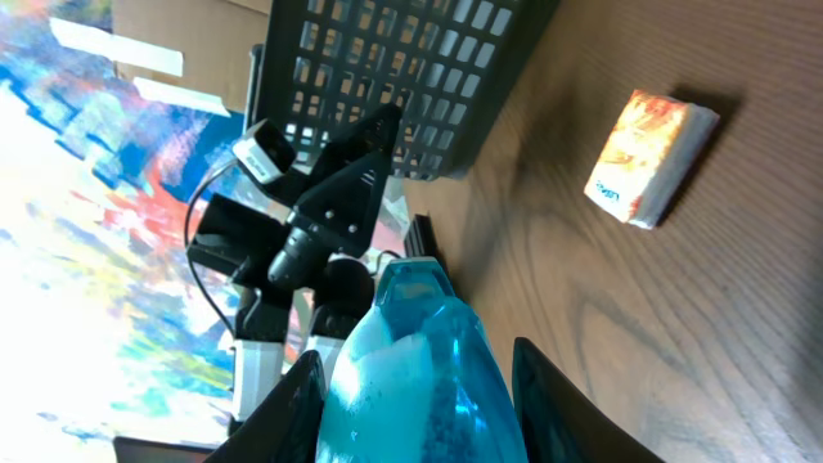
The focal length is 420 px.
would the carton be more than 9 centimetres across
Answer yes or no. No.
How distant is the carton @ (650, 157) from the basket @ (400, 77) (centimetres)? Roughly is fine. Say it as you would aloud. Twenty-eight centimetres.
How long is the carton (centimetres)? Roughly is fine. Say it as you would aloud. Seven centimetres.
